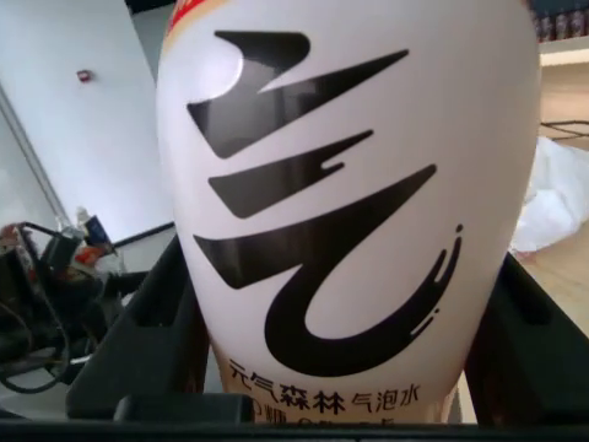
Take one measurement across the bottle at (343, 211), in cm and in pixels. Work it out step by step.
True span: about 6.1 cm
Endpoints: (174, 211), (519, 211)
Span in pixels = 519 - 174 = 345 px
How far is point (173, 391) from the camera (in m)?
0.069
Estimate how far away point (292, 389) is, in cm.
7.7
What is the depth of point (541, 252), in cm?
47.4
